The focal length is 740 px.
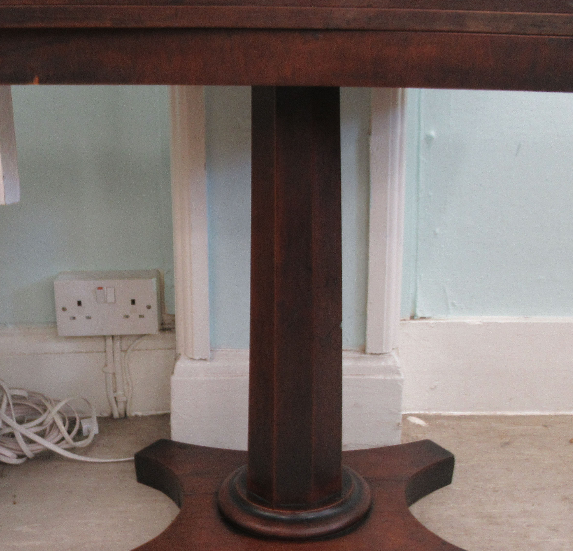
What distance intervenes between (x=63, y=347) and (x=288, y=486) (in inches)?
22.5

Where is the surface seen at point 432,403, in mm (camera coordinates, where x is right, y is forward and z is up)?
(264, 1338, -231)

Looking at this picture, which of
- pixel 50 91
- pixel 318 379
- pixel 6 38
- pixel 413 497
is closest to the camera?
pixel 6 38

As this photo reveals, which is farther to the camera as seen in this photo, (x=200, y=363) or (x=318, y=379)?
(x=200, y=363)

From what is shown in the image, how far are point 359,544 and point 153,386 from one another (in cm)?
57

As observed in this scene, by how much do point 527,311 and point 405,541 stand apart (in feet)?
1.95

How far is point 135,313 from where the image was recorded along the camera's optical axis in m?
1.27

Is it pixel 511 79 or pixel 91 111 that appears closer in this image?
pixel 511 79

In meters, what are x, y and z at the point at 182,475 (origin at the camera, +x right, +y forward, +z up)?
(-0.14, 1.03, -0.28)

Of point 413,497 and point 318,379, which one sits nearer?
point 318,379

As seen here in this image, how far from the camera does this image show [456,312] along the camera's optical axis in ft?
4.34

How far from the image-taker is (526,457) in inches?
46.4

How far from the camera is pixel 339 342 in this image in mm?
880

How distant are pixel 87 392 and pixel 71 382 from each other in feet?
0.10

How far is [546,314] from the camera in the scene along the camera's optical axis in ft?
4.35

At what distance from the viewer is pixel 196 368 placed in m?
1.18

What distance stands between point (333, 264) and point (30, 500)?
1.87ft

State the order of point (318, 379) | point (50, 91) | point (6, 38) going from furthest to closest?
1. point (50, 91)
2. point (318, 379)
3. point (6, 38)

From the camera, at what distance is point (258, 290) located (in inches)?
34.1

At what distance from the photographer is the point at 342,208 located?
3.75 ft

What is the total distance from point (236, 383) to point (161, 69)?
0.63m

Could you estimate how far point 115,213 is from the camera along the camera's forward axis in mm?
1271

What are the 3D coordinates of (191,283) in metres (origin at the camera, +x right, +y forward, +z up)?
(-0.15, 1.16, -0.01)
